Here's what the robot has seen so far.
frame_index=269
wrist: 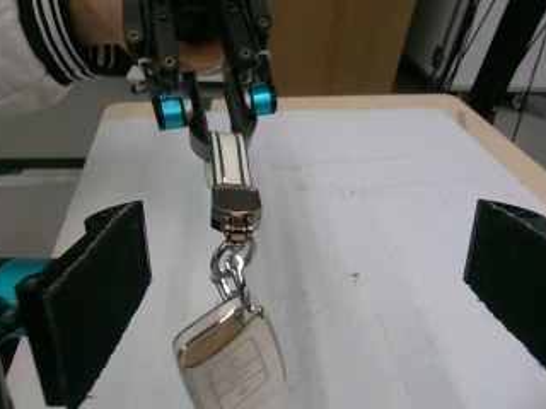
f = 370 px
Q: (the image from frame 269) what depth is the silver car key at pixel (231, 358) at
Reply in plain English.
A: The distance from the camera to the silver car key at pixel (231, 358) is 127 millimetres.
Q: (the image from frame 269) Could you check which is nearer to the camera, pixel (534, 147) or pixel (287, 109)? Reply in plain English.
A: Comparing pixel (534, 147) and pixel (287, 109), the smaller distance from the camera belongs to pixel (287, 109).
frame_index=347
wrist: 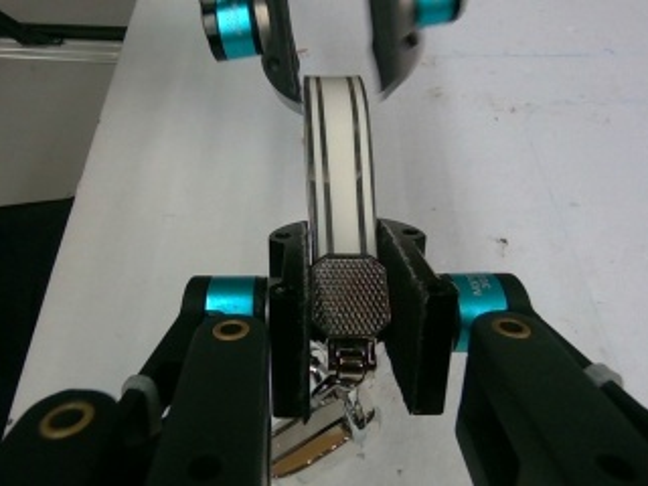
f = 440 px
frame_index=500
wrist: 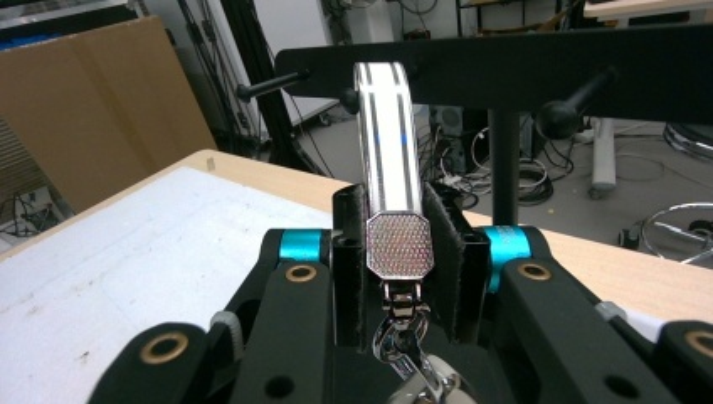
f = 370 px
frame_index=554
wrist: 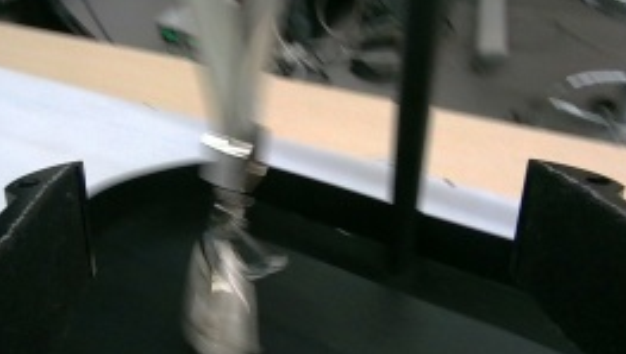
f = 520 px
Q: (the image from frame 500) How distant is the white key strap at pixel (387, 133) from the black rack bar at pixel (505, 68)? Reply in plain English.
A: The distance from the black rack bar at pixel (505, 68) to the white key strap at pixel (387, 133) is 51 millimetres.
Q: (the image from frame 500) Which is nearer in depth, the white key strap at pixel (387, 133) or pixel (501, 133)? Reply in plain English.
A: Between the white key strap at pixel (387, 133) and pixel (501, 133), the one that comes first in depth is the white key strap at pixel (387, 133).
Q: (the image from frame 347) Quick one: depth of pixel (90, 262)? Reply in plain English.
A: From where the picture was taken, pixel (90, 262) is about 241 millimetres away.
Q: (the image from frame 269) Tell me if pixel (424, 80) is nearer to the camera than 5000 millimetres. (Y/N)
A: Y
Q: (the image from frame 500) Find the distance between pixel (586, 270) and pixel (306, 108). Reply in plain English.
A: From pixel (586, 270) to pixel (306, 108) it is 2403 millimetres.
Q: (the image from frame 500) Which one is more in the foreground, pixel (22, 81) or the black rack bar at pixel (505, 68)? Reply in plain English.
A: Depth-wise, of pixel (22, 81) and the black rack bar at pixel (505, 68), the nearer is the black rack bar at pixel (505, 68).
